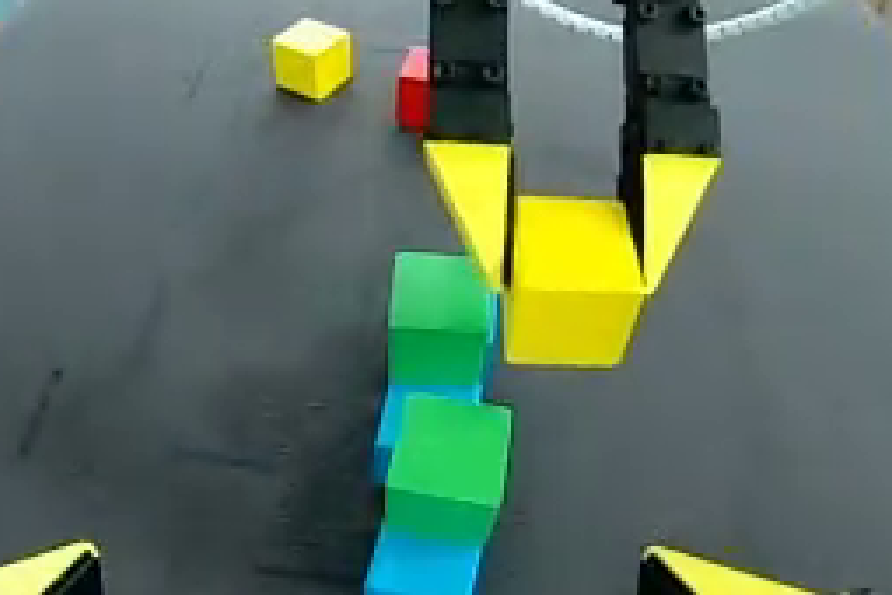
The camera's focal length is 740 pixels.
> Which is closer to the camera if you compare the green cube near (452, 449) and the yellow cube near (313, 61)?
The green cube
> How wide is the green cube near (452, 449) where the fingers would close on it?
Around 30 mm
